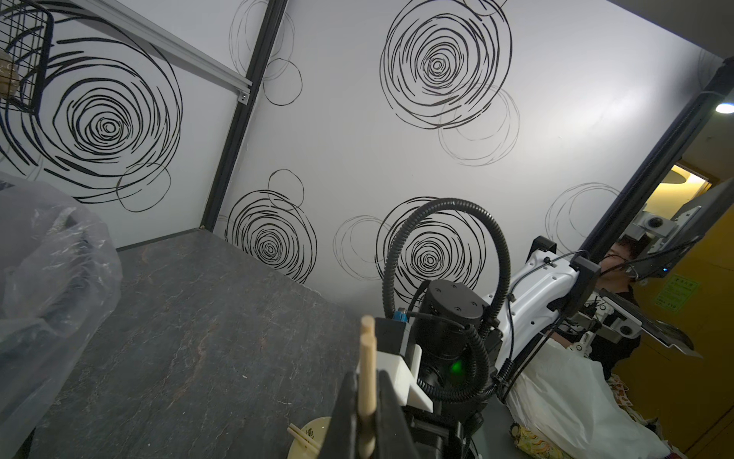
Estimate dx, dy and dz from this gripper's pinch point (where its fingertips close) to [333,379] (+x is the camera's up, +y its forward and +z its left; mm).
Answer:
(-234, 434, 64)

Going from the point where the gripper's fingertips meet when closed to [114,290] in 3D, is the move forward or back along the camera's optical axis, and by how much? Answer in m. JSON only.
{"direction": "forward", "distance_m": 0.084}

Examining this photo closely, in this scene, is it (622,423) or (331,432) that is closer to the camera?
(331,432)

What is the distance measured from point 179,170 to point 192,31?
0.964ft

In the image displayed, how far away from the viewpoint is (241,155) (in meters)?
0.780

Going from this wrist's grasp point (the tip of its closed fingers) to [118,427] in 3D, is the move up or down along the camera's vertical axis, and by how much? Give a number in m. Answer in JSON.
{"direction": "down", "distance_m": 0.175}

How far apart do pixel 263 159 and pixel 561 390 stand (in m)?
1.008

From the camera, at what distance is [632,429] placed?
61.8cm

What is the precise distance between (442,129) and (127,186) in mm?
745

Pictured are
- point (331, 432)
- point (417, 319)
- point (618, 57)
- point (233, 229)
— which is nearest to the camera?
point (331, 432)

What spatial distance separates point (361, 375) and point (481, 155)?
71.5 centimetres

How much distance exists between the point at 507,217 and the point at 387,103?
0.435 meters

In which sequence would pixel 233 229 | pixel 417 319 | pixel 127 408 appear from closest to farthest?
pixel 417 319 < pixel 127 408 < pixel 233 229

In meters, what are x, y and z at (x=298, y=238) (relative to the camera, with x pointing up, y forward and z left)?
(-0.018, 0.803, 0.206)

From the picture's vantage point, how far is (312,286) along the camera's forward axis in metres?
0.829

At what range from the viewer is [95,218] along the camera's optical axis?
0.195 metres

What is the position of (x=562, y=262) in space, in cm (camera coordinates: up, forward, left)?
(-4.4, 39.8, -30.7)

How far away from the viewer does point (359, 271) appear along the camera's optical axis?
793 mm

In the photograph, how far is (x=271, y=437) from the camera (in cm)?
38.4

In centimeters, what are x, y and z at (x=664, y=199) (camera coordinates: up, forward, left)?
(8.3, 68.0, -79.5)

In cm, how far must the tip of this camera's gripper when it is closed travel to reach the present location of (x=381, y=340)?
9.2

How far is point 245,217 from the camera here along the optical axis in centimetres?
81.7

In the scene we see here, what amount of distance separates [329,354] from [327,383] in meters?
0.073

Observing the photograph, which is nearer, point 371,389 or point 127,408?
point 371,389

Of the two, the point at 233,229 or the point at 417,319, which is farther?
the point at 233,229

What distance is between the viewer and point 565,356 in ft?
2.261

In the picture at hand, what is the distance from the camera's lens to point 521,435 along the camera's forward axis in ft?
1.983
